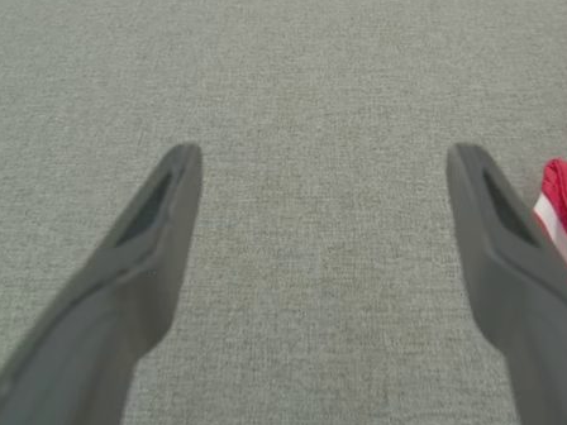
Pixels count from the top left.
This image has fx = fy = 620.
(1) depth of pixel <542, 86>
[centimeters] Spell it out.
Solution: twenty-nine centimetres
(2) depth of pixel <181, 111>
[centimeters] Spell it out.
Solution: thirty centimetres
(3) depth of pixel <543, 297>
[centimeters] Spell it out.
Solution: seven centimetres
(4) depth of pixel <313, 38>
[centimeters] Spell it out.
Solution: thirty-three centimetres
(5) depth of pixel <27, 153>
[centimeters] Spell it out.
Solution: twenty-nine centimetres
